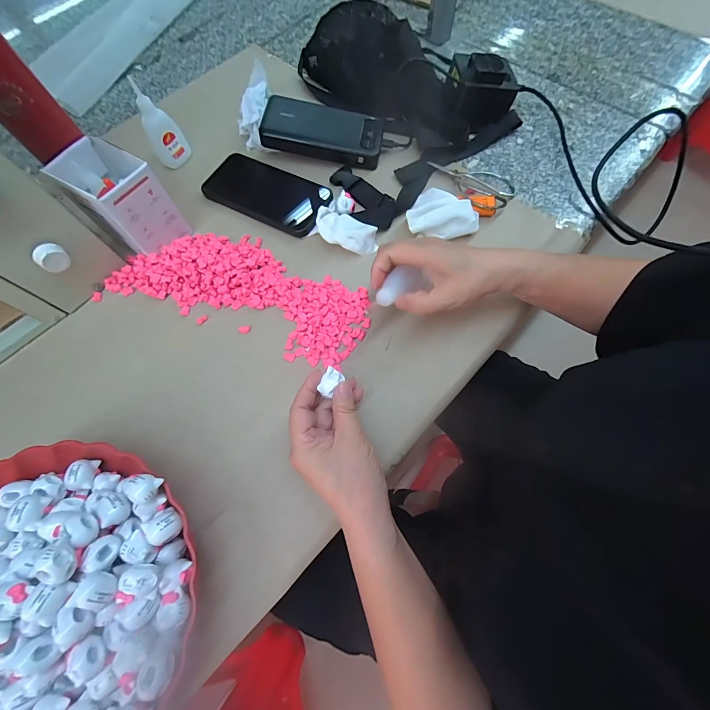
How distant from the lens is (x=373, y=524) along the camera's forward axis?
0.250 m

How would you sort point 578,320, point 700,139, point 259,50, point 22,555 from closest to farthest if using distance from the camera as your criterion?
point 22,555
point 578,320
point 259,50
point 700,139

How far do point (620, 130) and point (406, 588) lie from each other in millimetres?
619

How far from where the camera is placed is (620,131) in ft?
1.504

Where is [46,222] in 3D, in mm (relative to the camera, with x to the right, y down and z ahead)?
(-304, -131, 328)

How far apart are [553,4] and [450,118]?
402 mm

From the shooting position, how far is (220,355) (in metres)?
0.364

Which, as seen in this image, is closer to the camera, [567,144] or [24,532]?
[24,532]

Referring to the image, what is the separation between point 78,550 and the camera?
0.798ft

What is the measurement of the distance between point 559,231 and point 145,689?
564mm

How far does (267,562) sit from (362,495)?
0.353ft

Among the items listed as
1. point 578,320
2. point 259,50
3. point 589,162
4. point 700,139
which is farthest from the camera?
point 700,139

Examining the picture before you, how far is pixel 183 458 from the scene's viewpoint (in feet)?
1.042

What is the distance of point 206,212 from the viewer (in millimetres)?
465

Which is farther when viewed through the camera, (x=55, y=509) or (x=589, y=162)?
(x=589, y=162)

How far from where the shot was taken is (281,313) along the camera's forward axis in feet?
1.219

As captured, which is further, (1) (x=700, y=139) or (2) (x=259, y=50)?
(1) (x=700, y=139)

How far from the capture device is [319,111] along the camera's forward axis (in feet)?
1.451

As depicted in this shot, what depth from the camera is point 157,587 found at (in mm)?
247

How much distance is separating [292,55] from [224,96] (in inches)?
5.95

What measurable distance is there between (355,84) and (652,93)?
44.1cm

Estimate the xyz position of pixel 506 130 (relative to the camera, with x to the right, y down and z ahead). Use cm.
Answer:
(20.9, -31.0, 46.0)

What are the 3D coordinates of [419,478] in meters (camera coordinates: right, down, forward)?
(0.158, 0.306, 0.823)
